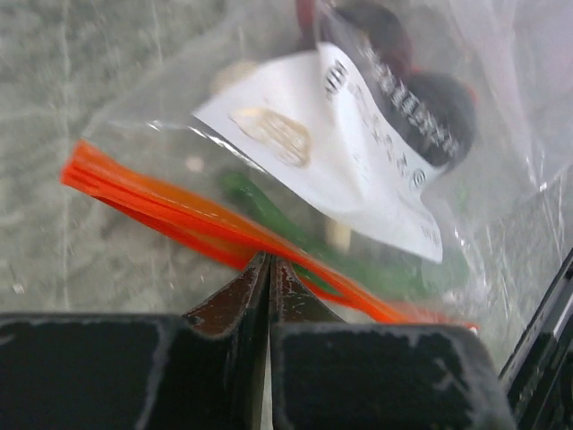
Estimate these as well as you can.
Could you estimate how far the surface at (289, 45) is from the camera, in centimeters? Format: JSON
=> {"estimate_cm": 18.9}
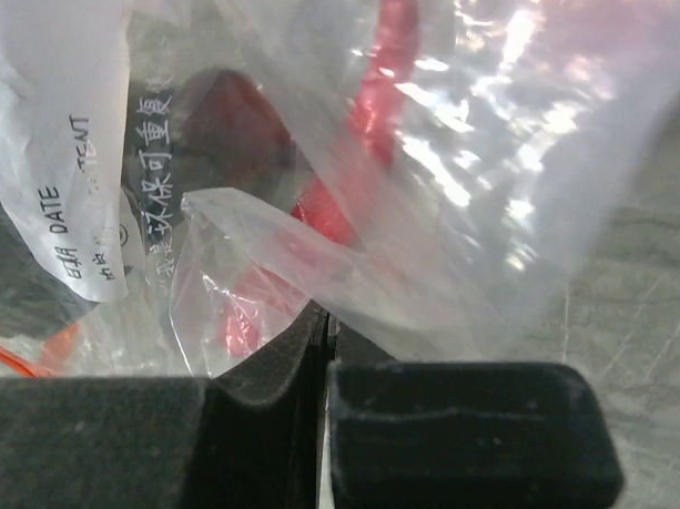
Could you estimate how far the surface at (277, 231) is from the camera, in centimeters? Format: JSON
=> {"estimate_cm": 20.3}
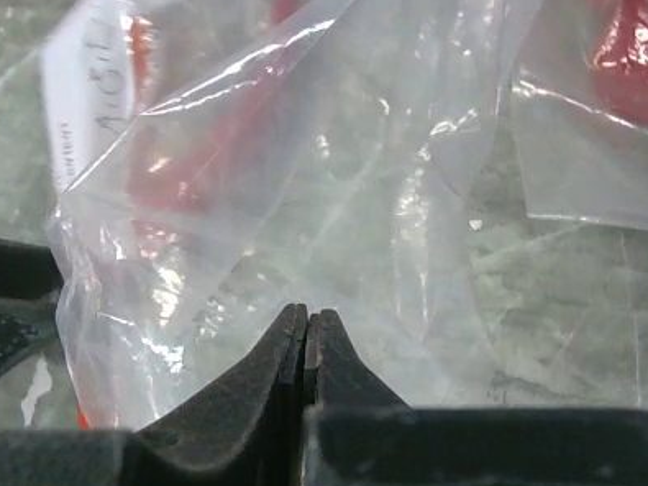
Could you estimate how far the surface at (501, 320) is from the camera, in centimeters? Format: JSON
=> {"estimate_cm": 21.4}
